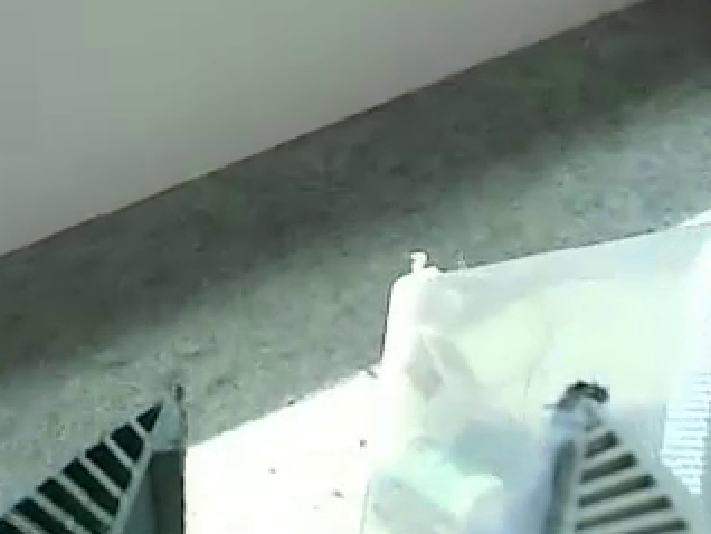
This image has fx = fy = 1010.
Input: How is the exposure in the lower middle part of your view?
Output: Very bright and overexposed
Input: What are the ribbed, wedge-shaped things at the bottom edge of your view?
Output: They are the fingers of your gripper.
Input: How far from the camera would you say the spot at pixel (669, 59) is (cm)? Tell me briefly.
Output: About 60.3 cm.
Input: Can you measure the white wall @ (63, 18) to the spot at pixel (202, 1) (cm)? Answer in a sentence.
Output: They're about 7.2 cm apart.
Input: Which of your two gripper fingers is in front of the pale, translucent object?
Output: The right finger is in front of the pale, translucent object.
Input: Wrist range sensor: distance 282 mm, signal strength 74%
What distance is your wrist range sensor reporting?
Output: The wrist range sensor is reporting 282 mm.
